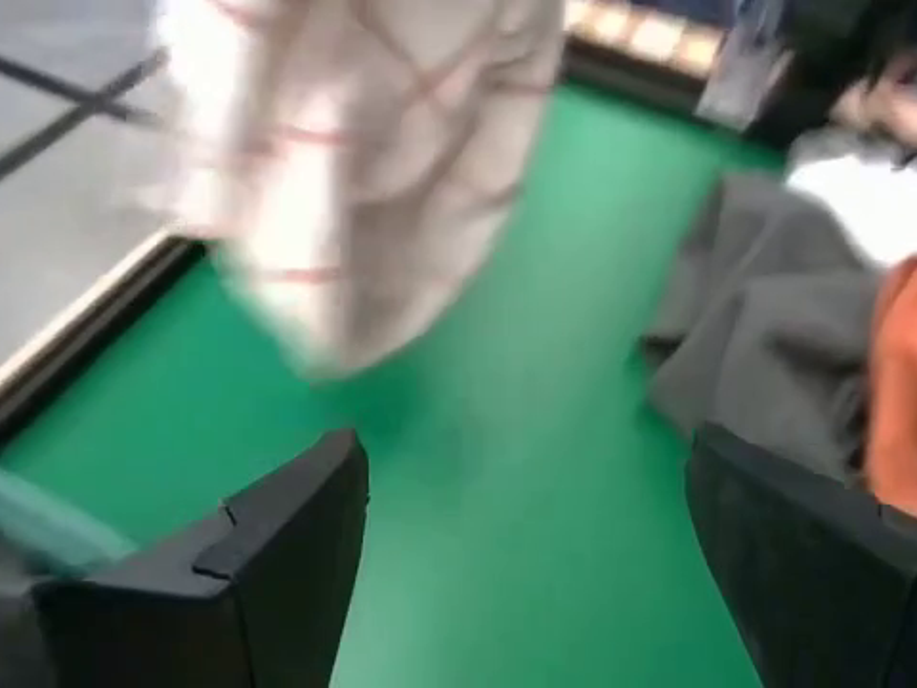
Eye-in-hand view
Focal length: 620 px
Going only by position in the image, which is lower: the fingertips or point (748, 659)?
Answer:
point (748, 659)
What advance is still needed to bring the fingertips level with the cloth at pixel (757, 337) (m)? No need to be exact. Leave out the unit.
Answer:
0.21
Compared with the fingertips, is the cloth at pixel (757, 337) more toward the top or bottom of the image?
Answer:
top
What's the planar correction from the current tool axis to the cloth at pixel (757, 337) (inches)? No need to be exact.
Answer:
6 to the right; 2 down
